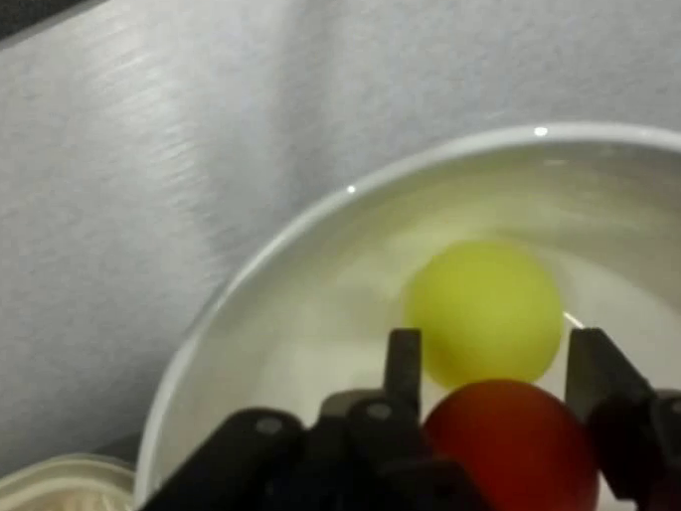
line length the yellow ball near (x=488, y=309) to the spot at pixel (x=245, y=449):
9.1 centimetres.
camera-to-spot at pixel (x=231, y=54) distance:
20.7 centimetres.
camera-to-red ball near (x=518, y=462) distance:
14.1 centimetres.
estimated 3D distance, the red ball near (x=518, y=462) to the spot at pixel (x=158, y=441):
7.4 centimetres.
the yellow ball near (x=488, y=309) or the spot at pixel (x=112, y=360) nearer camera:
The yellow ball near (x=488, y=309).
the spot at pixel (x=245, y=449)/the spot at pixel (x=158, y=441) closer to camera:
The spot at pixel (x=245, y=449).
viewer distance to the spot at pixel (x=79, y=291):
22.4 centimetres.
